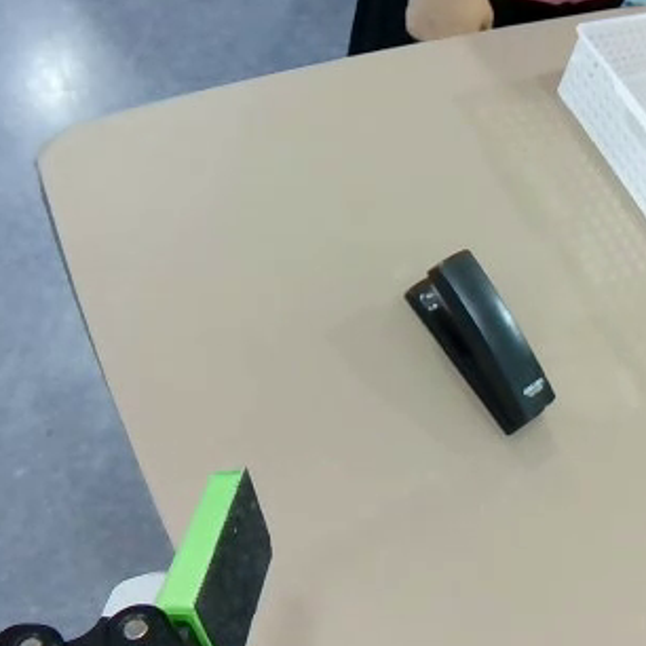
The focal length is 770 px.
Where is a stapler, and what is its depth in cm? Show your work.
Location: (482, 340)
Edge pixels: (433, 269), (540, 414)
Span in the image = sqrt((540 - 433)^2 + (414 - 269)^2) = 180 px
True span ≈ 11.2 cm
Distance from the camera = focal length * true span / span in the image = 770 * 11.2 / 180 = 47.9 cm
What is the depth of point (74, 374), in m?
1.297
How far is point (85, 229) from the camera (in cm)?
48.4
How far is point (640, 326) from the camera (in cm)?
55.9
